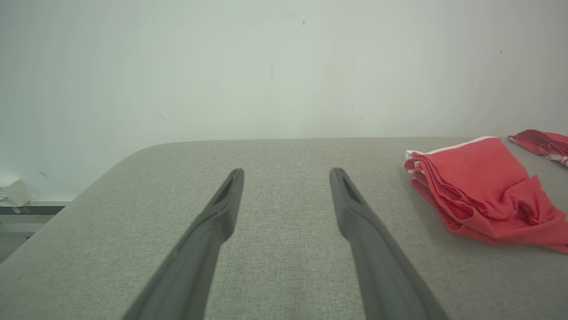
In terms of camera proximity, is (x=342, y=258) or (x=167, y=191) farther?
(x=167, y=191)

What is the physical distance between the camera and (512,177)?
0.255m

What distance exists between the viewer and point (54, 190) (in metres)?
0.715

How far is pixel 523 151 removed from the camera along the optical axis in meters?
0.436

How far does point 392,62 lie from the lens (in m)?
0.584

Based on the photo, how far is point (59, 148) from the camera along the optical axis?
0.647m

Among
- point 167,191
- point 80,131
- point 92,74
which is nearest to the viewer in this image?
point 167,191

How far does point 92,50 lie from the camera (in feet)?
1.750

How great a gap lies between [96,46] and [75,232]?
1.753ft

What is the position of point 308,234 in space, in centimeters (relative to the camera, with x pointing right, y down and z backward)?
(2.6, 7.3, -24.5)

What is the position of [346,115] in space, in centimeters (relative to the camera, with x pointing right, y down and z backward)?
(18.6, -16.2, -64.7)

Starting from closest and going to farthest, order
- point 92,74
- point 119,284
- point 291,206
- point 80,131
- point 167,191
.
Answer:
point 119,284
point 291,206
point 167,191
point 92,74
point 80,131

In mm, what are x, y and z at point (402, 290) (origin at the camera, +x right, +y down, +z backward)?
(31, 32, -56)

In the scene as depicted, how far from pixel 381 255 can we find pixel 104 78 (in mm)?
777

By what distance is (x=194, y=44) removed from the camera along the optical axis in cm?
54.3

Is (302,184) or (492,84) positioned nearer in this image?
(302,184)

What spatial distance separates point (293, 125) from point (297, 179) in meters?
0.355

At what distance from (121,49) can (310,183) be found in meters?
0.611

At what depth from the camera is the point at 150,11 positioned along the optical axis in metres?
0.505

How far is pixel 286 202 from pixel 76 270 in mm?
240

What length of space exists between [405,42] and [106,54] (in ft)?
2.608

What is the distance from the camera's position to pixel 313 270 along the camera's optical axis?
210 millimetres

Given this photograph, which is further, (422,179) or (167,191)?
(167,191)
